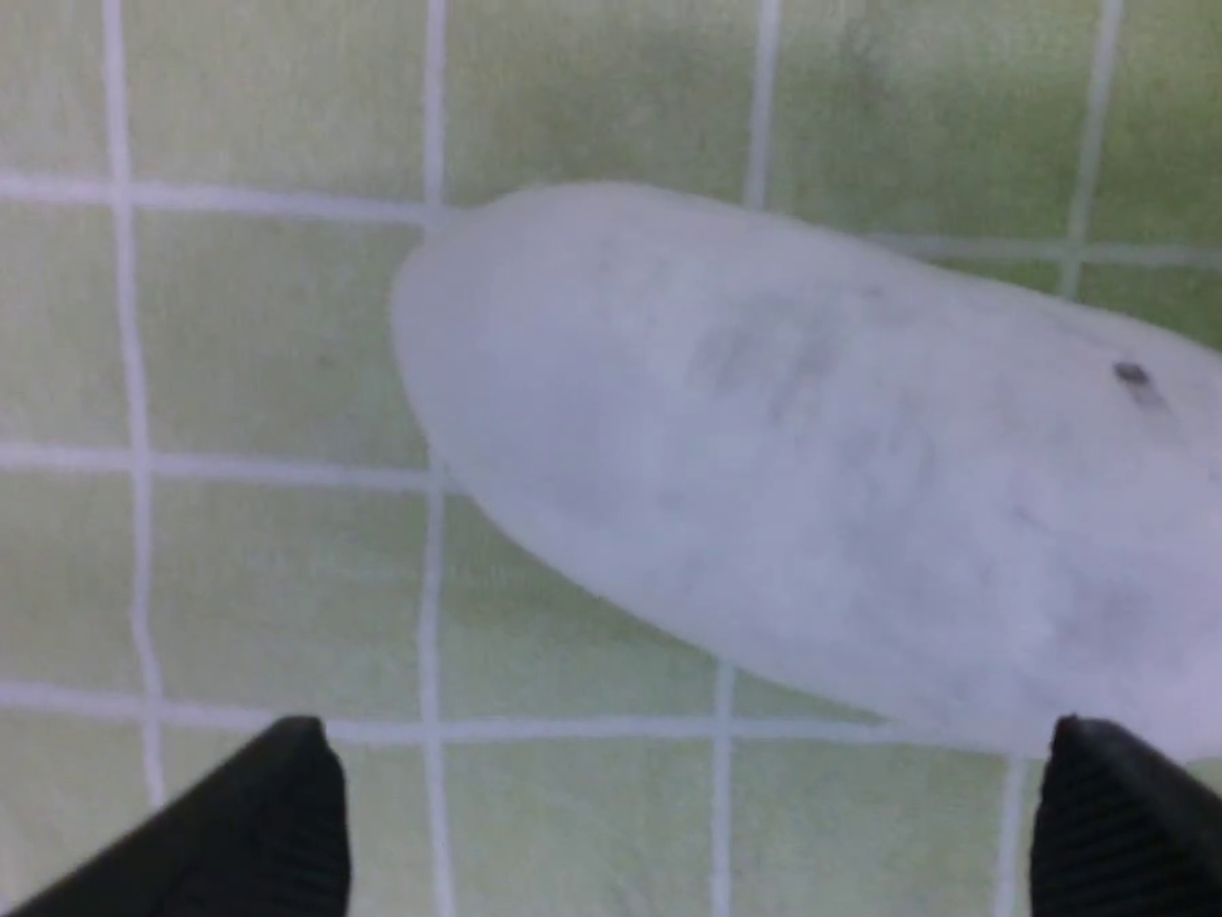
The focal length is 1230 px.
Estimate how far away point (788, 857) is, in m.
0.212
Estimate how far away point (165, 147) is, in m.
0.187
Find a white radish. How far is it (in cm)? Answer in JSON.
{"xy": [882, 464], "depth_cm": 13.9}
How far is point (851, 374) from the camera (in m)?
0.141
